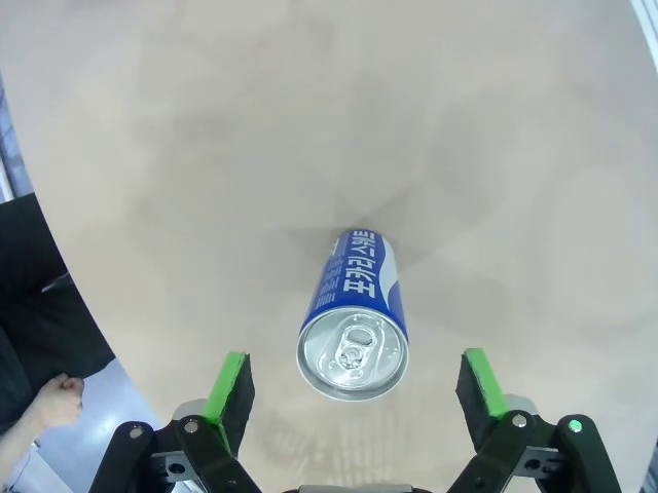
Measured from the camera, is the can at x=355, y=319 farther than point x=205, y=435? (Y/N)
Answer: Y
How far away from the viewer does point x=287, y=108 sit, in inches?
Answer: About 10.1 in
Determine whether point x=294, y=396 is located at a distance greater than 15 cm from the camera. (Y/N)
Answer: Y
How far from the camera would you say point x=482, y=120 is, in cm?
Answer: About 24.3 cm
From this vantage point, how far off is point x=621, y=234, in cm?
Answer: About 25.3 cm
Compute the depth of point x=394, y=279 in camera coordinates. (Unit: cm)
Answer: About 20.5 cm
